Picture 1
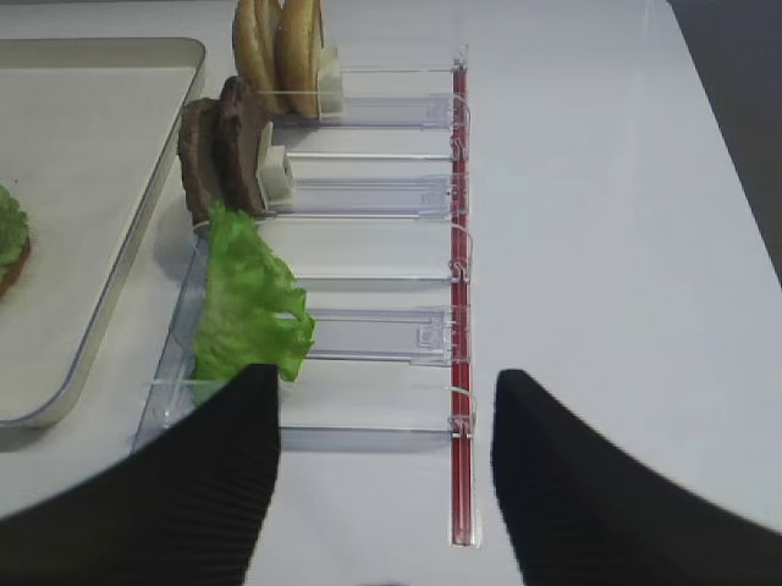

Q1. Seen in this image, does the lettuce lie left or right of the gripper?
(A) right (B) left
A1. B

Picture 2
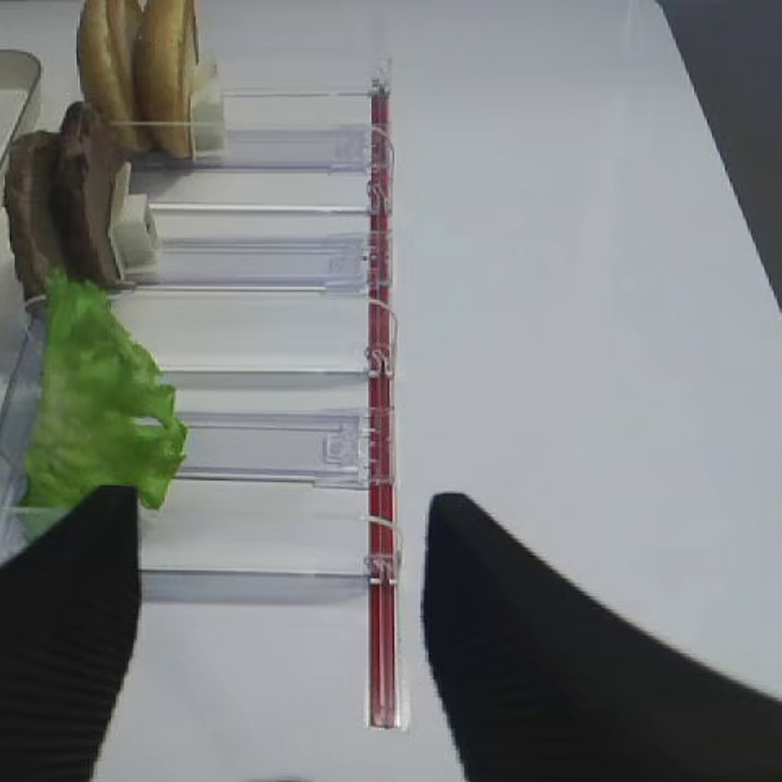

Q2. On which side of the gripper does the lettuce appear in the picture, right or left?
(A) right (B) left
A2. B

